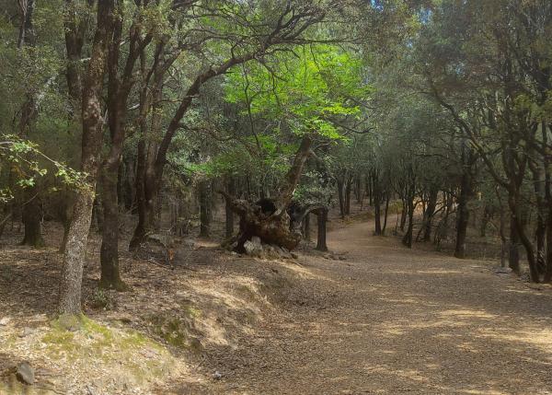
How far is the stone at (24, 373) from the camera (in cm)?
482.0
